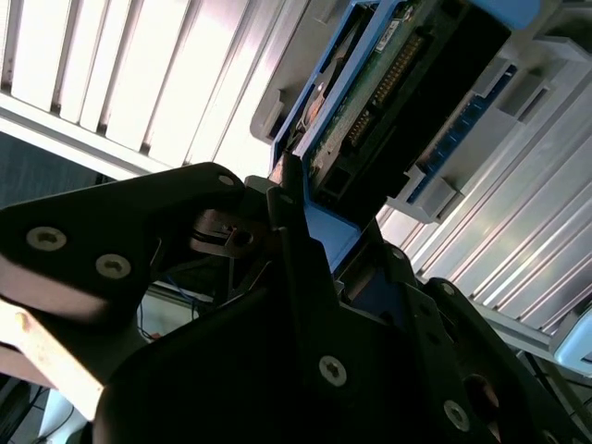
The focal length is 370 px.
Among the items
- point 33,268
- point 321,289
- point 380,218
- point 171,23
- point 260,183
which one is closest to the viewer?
point 33,268

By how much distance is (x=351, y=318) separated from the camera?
8.5cm

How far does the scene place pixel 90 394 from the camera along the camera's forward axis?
0.062 m

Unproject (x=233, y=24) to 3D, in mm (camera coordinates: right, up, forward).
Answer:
(-48, 153, 284)

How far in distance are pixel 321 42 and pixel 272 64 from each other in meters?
0.043

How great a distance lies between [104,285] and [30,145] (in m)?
1.397

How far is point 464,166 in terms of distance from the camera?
34.1cm

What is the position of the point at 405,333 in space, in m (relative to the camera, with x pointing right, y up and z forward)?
(0.027, -0.027, 0.088)

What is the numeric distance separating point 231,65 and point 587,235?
408 millimetres

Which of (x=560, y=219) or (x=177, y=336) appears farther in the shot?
(x=560, y=219)

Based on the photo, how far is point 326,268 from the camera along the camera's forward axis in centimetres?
9.1

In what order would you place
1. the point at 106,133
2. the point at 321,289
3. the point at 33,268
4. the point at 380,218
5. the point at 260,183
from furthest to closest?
the point at 380,218
the point at 106,133
the point at 260,183
the point at 321,289
the point at 33,268

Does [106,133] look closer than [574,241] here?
Yes

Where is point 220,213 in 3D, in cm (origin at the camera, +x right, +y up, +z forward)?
(-2.1, 0.2, 10.3)

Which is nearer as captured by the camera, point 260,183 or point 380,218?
point 260,183

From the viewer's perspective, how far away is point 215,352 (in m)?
0.066

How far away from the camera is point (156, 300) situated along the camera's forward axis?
1298 millimetres

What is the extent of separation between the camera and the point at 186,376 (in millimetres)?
59

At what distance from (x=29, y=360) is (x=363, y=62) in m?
0.138

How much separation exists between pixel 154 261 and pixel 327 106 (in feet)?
0.326

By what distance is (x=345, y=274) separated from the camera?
13.7cm

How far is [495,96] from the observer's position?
284 mm

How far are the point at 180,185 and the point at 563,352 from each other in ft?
1.660
